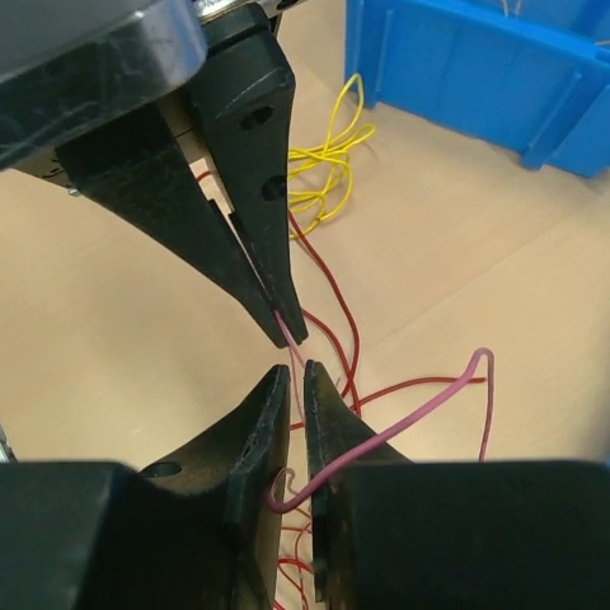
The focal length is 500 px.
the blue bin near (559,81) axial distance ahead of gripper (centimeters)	21.7
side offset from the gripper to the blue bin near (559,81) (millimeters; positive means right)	155
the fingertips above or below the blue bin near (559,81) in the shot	below
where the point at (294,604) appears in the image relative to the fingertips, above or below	below
